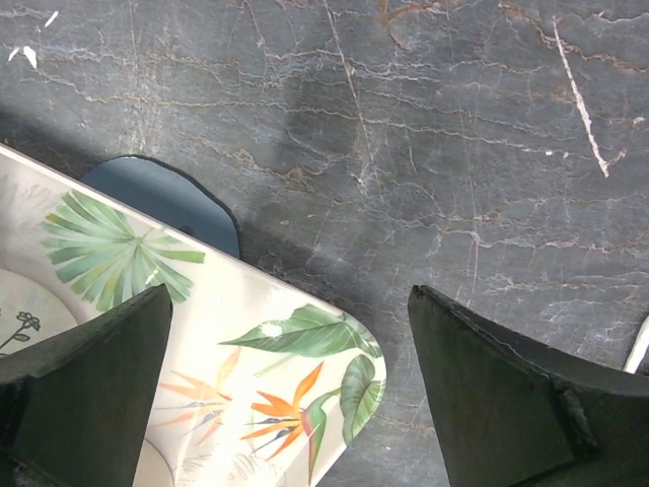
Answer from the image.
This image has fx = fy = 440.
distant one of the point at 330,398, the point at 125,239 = The point at 330,398.
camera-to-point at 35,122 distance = 17.6 cm.
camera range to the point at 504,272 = 21.0 cm.
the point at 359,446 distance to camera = 25.3 cm.
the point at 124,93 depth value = 17.3 cm.
